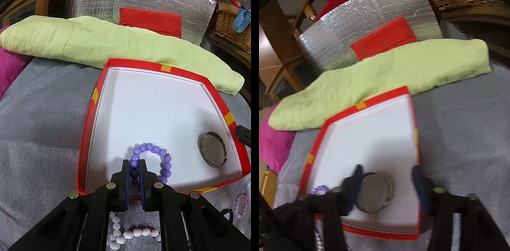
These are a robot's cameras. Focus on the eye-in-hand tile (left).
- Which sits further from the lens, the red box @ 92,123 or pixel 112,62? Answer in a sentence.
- Of pixel 112,62 and the red box @ 92,123, the more distant from the viewpoint is pixel 112,62.
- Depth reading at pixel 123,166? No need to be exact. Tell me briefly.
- The distance between the lens and pixel 123,166 is 10 centimetres.
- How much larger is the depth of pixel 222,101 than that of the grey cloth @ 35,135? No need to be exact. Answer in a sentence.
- Measured from the camera, pixel 222,101 sits behind the grey cloth @ 35,135 by 6 centimetres.
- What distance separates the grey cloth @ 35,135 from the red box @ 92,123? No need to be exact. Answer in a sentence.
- A string stretched from the grey cloth @ 35,135 to the red box @ 92,123 would measure 9 centimetres.
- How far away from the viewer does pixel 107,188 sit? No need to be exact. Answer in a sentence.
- In this image, the depth of pixel 107,188 is roughly 7 centimetres.
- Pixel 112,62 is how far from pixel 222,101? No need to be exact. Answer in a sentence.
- The vector from pixel 222,101 to pixel 112,62 has a length of 27 centimetres.
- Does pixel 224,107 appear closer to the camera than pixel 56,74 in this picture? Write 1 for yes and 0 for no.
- 1
